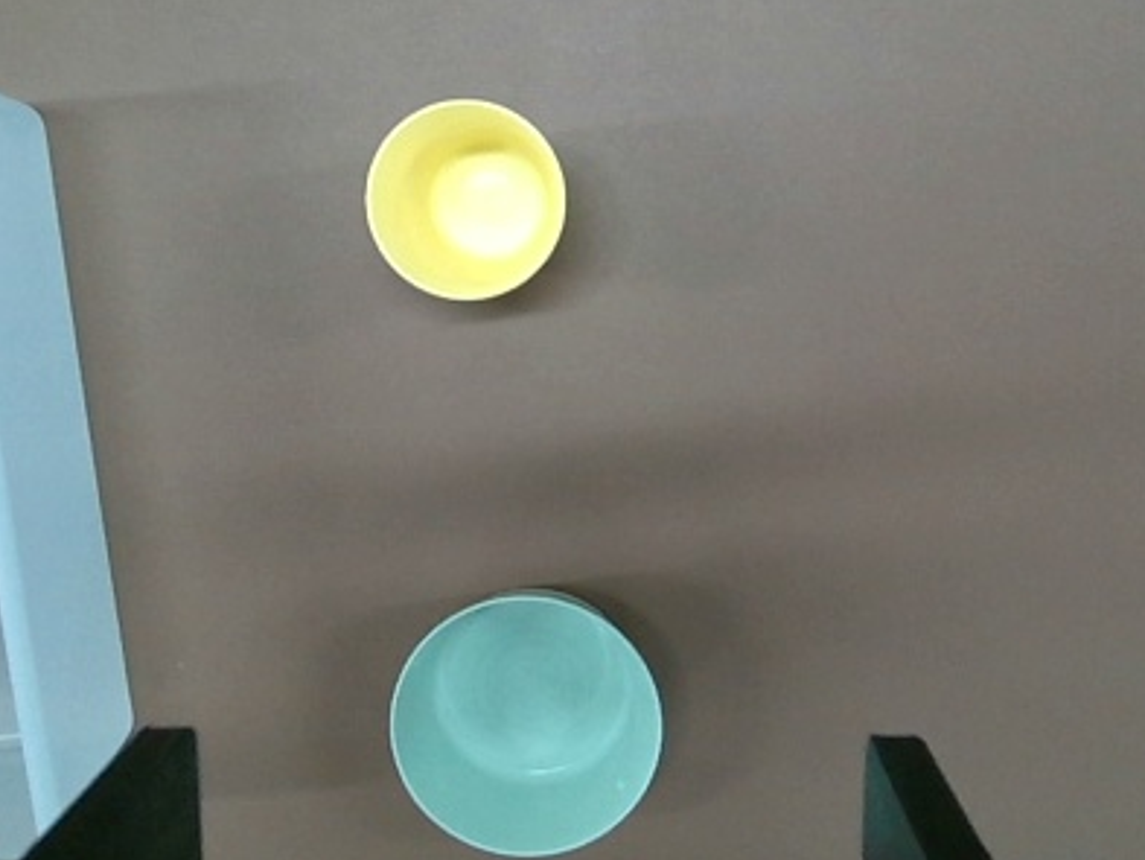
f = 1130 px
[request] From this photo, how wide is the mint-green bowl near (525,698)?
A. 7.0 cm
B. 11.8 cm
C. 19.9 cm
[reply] B. 11.8 cm
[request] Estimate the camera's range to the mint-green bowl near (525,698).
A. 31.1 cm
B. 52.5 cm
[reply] B. 52.5 cm
